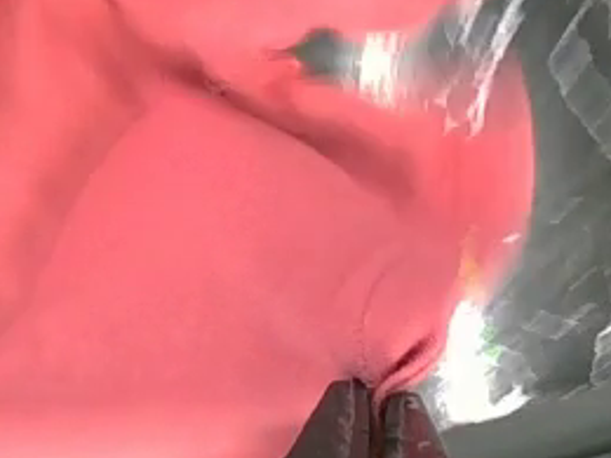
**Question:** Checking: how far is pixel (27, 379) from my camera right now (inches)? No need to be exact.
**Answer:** 11 inches

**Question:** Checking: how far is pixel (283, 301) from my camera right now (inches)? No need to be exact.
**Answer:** 10 inches

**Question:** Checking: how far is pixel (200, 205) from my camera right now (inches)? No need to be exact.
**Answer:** 11 inches

